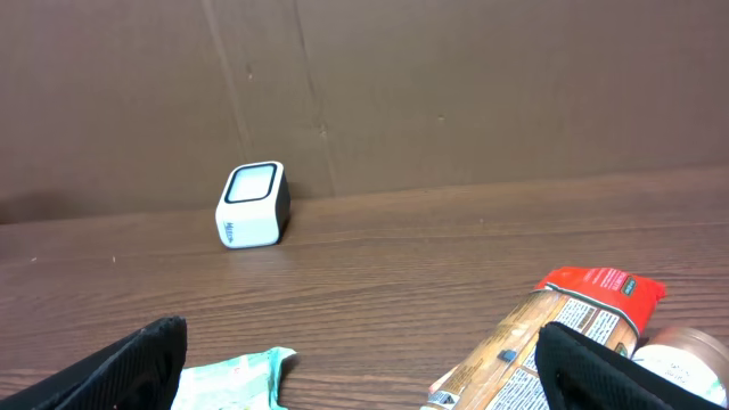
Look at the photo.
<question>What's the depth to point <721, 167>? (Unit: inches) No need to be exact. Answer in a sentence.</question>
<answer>The range from the camera to point <721, 167> is 21in.</answer>
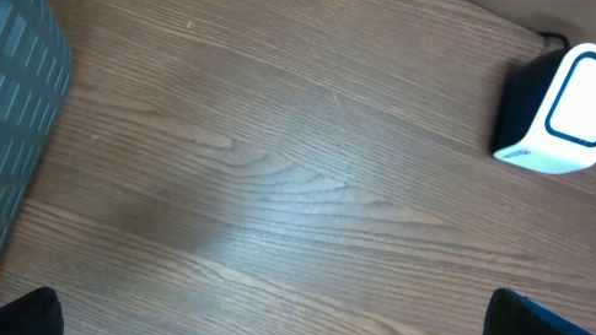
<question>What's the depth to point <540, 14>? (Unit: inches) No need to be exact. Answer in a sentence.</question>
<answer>The range from the camera to point <540, 14> is 19in.</answer>
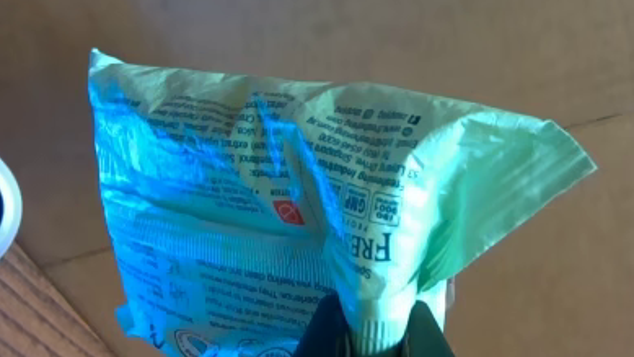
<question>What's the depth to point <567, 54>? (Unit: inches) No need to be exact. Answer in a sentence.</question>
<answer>The range from the camera to point <567, 54> is 7in.</answer>
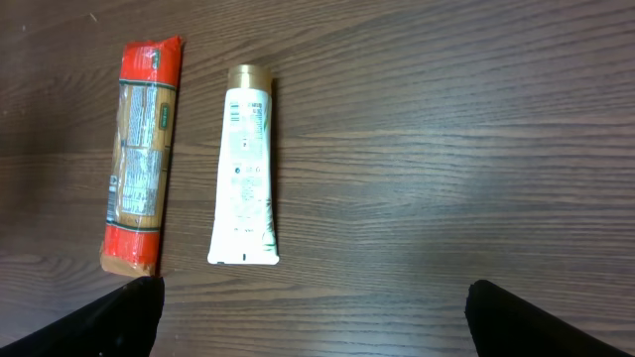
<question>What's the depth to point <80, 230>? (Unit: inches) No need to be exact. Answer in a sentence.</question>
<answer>The range from the camera to point <80, 230> is 19in.</answer>
